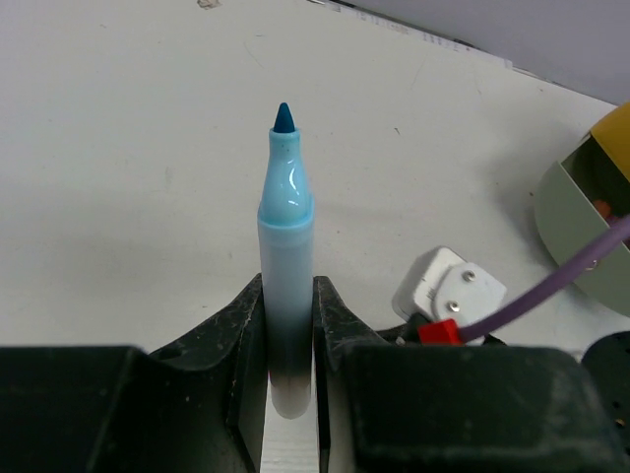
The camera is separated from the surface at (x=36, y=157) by 32.5cm.
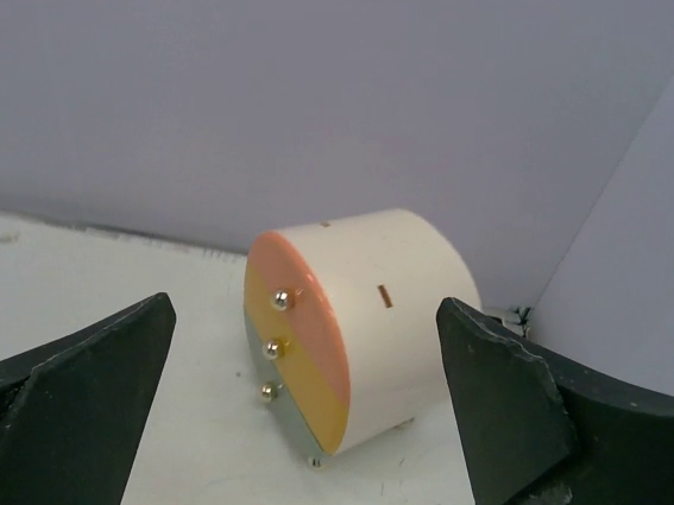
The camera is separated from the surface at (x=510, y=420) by 9.6cm.
